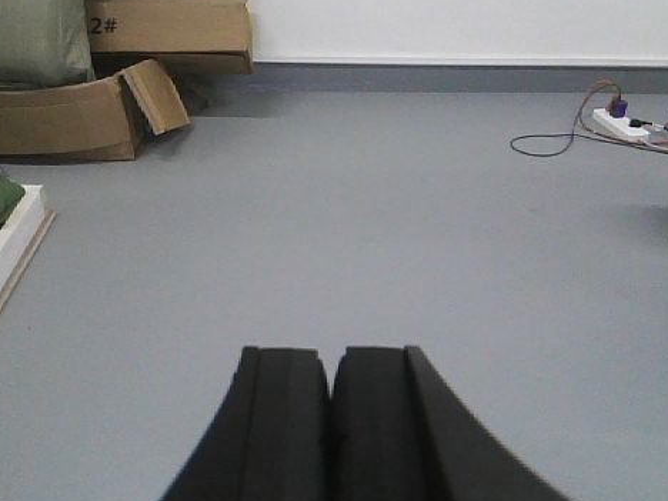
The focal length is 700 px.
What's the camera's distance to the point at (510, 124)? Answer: Approx. 2.37 m.
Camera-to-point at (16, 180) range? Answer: Approx. 1.99 m.
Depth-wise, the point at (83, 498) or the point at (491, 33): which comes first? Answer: The point at (83, 498).
